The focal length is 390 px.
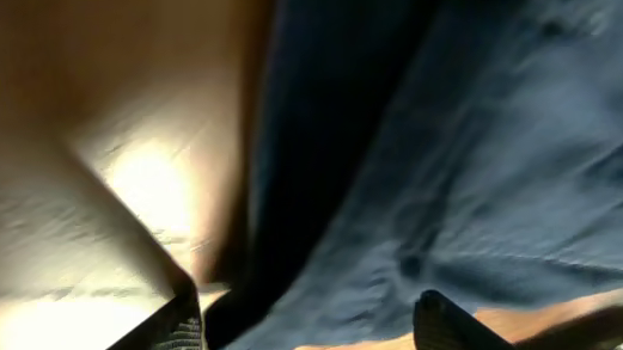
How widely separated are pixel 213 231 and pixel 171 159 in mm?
21

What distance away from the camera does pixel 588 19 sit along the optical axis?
76 millimetres

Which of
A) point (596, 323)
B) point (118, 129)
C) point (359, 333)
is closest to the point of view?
point (118, 129)

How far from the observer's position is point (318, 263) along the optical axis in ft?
0.321

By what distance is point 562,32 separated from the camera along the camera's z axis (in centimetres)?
7.5

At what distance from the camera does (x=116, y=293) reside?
8.2 cm

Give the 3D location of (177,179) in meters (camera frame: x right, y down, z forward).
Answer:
(-0.024, 0.001, 0.070)

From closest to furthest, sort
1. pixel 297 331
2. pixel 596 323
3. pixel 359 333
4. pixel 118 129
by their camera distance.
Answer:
pixel 118 129 → pixel 297 331 → pixel 359 333 → pixel 596 323

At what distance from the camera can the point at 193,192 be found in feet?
0.240

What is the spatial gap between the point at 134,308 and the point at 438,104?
0.262 ft

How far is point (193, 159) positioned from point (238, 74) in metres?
0.018

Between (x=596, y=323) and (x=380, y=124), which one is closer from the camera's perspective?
(x=380, y=124)

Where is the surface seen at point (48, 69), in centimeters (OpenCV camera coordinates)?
(-3.4, -1.4, 5.0)

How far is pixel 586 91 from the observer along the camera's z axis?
0.092 m

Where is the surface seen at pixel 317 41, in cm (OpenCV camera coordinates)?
(0.1, -2.0, 5.9)

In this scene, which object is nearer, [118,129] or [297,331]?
[118,129]

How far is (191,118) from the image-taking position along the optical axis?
6.3 centimetres

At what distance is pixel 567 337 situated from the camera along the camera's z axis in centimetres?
35.0

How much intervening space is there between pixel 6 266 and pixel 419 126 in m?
0.080

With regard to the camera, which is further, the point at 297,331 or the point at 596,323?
the point at 596,323

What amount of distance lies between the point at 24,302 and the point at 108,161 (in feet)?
0.121

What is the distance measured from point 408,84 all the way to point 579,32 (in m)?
0.039

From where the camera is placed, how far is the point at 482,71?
0.074 m
